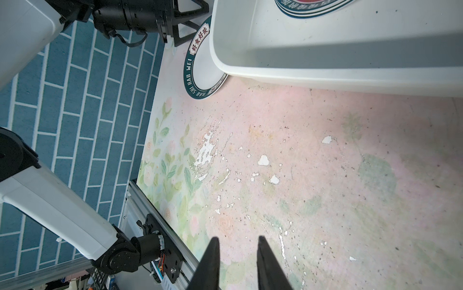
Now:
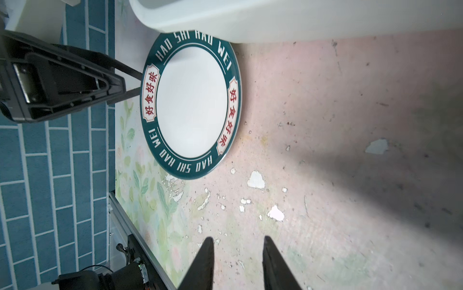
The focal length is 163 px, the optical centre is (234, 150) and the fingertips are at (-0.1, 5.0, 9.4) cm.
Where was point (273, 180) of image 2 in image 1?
[274, 160]
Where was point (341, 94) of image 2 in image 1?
[312, 113]
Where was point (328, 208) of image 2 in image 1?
[303, 173]
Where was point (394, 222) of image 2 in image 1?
[333, 176]
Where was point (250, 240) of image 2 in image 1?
[256, 199]
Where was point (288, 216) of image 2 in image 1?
[281, 180]
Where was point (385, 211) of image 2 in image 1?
[329, 171]
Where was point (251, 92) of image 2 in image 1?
[265, 109]
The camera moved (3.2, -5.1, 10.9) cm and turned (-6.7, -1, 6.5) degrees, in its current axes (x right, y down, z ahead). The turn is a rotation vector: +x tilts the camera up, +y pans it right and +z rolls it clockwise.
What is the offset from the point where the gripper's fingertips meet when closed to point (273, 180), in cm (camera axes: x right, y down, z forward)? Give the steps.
Same point in image 1: (274, 160)
Lens distortion: small
With the camera's turn undone = (274, 160) rotated by (6.7, 1, -6.5) degrees = (277, 136)
Parallax in y = 136 − 180 = -44 px
Pixels from centre = 136 − 150 = -14 px
Depth = (focal length × move down − pixels from centre × move ahead) ÷ parallax = (163 × (-5.1) − (-14) × 10.9) ÷ (-44) = (-831.3 − (-152.6)) ÷ (-44) = -678.7 ÷ (-44) = 15.4 cm
Right of the camera = (x − centre x) × depth ÷ focal length = (273 − 234) × 15.4 ÷ 163 = 3.7 cm
Down from the camera = (y − centre y) × depth ÷ focal length = (180 − 150) × 15.4 ÷ 163 = 2.8 cm
From the fingertips = (right, down, depth) − fingertips = (3.7, 2.8, 15.4) − (-0.1, 5.0, 9.4) = (3.8, -2.2, 6.0) cm
Between the fingers? no
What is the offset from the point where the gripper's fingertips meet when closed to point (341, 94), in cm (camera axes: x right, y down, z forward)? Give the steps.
Same point in image 1: (312, 113)
Lens distortion: small
With the camera's turn undone = (312, 113) rotated by (6.7, 1, -6.5) degrees = (313, 83)
Parallax in x = 313 − 341 = -28 px
Pixels from centre = 313 − 234 = 79 px
Depth = (focal length × move right − pixels from centre × move ahead) ÷ parallax = (163 × 3.2 − 79 × 10.9) ÷ (-28) = (521.6 − 861.1) ÷ (-28) = -339.5 ÷ (-28) = 12.1 cm
Right of the camera ≈ 7.9 cm
Down from the camera ≈ -3.9 cm
From the fingertips = (right, down, depth) − fingertips = (7.9, -3.9, 12.1) − (-0.1, 5.0, 9.4) = (8.0, -8.9, 2.7) cm
Between the fingers? no
